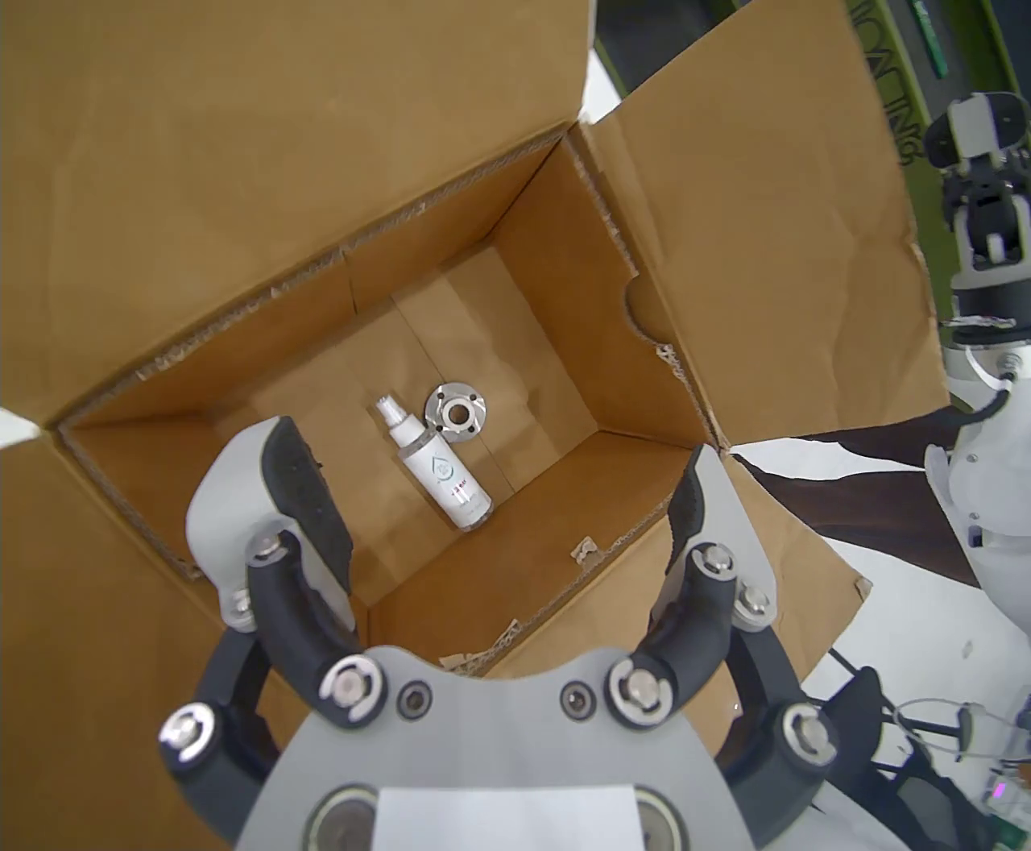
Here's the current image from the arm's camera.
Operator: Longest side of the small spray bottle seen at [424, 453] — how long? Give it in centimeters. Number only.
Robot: 13.9
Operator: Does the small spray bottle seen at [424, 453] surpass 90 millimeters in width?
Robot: No.
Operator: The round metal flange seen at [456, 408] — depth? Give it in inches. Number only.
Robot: 14.0
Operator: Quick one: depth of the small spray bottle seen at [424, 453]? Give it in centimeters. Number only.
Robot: 32.5
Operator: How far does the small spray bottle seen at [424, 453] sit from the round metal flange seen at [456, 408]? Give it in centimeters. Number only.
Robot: 5.5
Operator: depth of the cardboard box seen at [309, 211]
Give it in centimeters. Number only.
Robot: 15.2
